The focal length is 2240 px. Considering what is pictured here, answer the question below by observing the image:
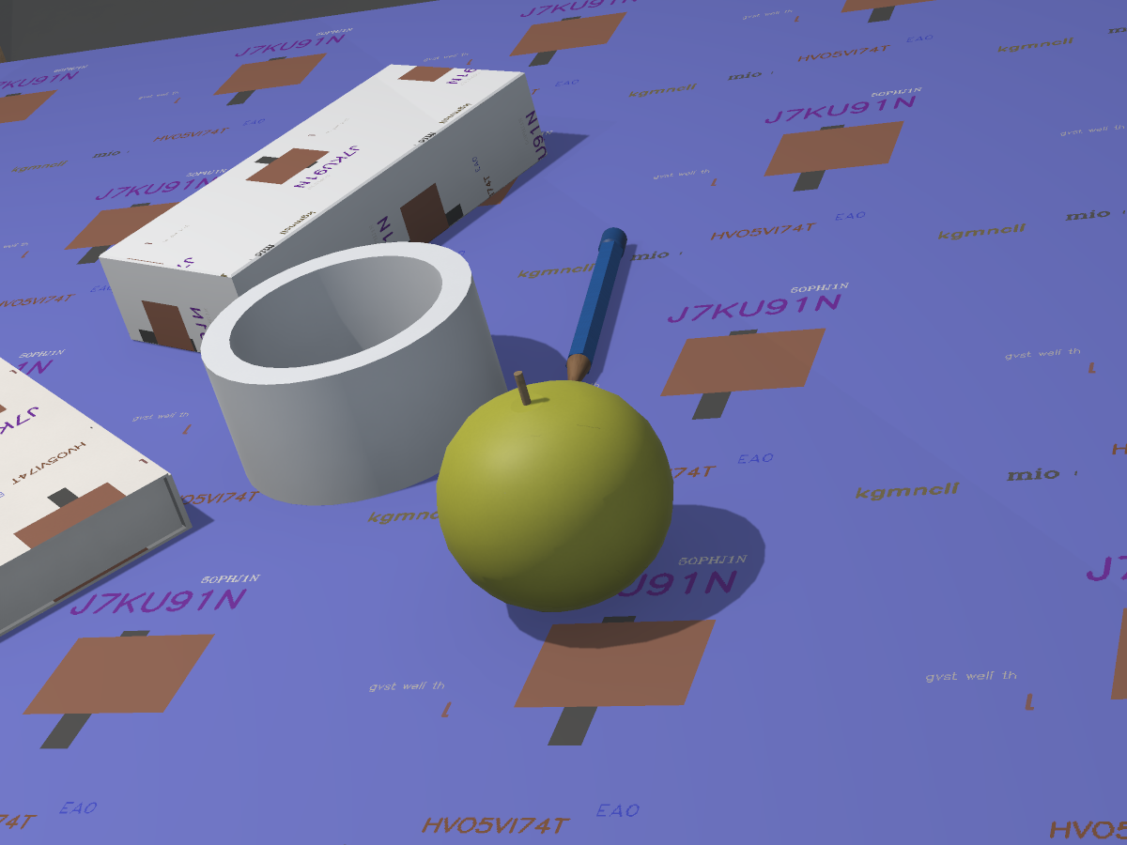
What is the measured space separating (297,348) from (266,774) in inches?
8.54

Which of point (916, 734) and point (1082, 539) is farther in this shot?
point (1082, 539)

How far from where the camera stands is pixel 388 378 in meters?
0.731

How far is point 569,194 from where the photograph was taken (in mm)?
922

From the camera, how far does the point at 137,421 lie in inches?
33.21

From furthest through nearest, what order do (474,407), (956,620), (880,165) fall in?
(880,165) > (474,407) > (956,620)

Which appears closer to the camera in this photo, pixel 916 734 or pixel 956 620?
pixel 916 734

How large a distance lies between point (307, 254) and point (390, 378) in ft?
0.490

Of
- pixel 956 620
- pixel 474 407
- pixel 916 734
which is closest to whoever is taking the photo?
pixel 916 734

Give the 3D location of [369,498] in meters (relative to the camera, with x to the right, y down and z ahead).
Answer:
(-0.065, 0.025, 0.749)

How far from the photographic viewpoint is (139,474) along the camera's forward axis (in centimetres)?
75.6

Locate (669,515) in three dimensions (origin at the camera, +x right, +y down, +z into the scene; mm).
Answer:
(31, 27, 650)

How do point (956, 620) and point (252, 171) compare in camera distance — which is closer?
point (956, 620)

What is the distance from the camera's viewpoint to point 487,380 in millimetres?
764

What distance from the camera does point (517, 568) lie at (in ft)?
2.071

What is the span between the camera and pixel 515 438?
0.631 metres

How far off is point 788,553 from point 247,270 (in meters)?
0.278

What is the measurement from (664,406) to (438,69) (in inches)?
11.02

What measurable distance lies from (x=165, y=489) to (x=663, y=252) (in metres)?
0.217

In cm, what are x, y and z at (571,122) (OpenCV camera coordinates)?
(0.4, -13.2, 98.8)

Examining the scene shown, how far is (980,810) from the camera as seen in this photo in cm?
54.4

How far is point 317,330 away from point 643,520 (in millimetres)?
216

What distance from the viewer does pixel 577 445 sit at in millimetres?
628
